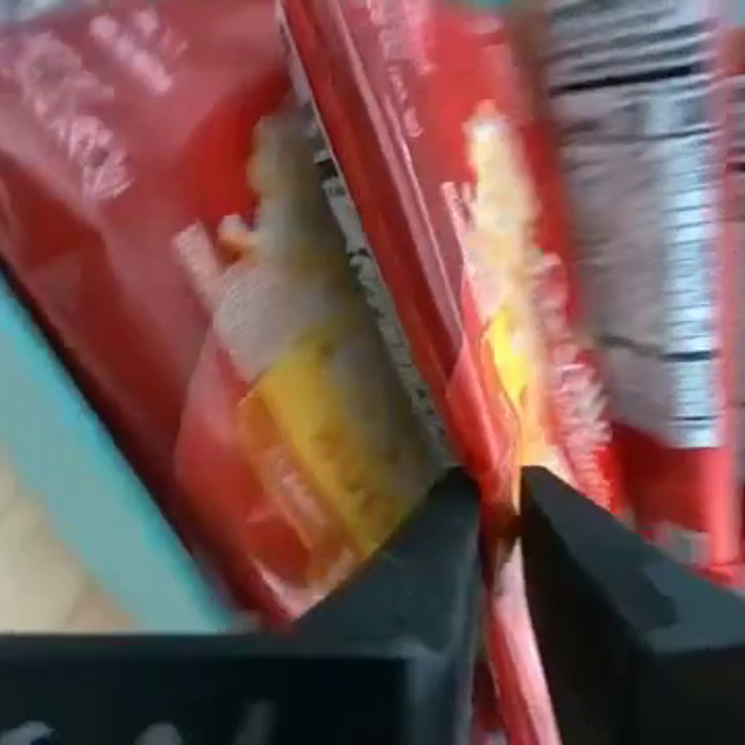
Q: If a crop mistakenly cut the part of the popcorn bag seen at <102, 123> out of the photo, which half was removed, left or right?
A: left
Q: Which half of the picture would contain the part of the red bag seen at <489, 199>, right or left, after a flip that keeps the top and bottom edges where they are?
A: left
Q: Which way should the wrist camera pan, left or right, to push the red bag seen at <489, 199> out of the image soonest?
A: left
